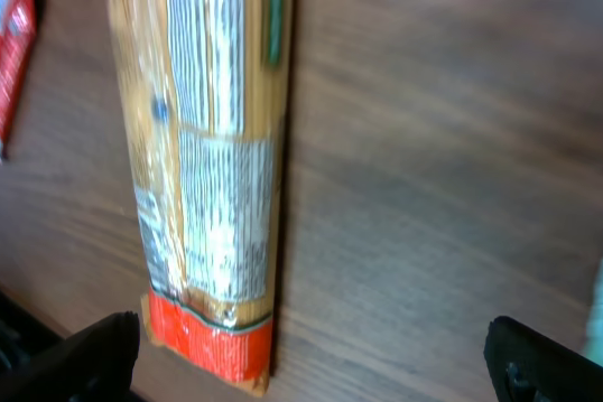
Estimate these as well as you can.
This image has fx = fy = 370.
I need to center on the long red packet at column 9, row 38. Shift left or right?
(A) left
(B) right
A

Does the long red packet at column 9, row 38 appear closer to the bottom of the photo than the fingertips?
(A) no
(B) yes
A

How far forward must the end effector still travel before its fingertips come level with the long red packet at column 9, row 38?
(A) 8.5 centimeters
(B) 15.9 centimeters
B

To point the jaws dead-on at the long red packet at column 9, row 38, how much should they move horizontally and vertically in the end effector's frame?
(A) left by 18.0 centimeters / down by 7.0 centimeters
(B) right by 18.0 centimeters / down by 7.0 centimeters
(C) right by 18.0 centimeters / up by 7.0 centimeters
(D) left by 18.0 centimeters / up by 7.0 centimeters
D

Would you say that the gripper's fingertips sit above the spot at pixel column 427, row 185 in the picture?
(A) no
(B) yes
A

